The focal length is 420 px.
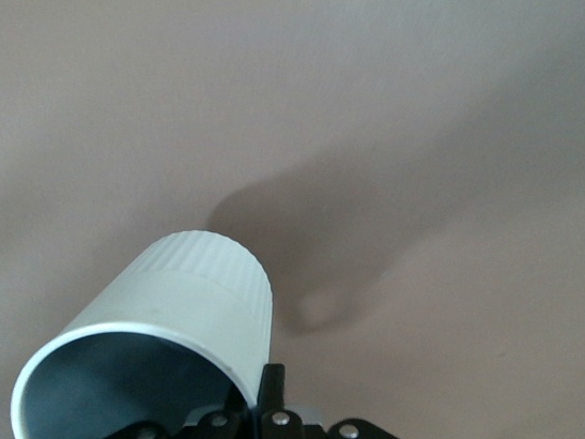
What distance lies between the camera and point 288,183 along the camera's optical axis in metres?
0.245

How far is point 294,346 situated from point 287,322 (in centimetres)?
1.8

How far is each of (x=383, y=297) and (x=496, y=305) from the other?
68 mm

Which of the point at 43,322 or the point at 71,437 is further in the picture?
the point at 43,322

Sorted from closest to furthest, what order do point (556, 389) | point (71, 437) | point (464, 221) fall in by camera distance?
point (71, 437)
point (464, 221)
point (556, 389)

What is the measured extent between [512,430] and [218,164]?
10.25 inches

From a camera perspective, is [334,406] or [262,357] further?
[334,406]

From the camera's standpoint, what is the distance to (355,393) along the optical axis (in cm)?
27.8

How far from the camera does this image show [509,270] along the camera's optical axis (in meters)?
0.244

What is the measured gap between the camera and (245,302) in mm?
162

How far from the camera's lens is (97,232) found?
0.844ft

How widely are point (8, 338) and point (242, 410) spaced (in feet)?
0.763

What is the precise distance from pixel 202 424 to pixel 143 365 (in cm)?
9.3

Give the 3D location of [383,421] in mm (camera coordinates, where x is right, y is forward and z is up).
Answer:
(62, 278, -138)

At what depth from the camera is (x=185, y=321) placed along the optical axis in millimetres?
129

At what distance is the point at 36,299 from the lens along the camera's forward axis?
0.268 meters

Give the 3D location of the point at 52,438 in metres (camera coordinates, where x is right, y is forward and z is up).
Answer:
(-0.084, 0.141, -0.077)

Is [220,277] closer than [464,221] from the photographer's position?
Yes

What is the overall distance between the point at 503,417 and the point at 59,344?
0.274 metres

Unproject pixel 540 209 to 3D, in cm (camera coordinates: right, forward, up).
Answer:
(14.0, 23.4, 0.6)

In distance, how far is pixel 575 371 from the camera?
0.258 meters

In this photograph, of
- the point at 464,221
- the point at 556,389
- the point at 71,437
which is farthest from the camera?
the point at 556,389

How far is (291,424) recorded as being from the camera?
113 millimetres
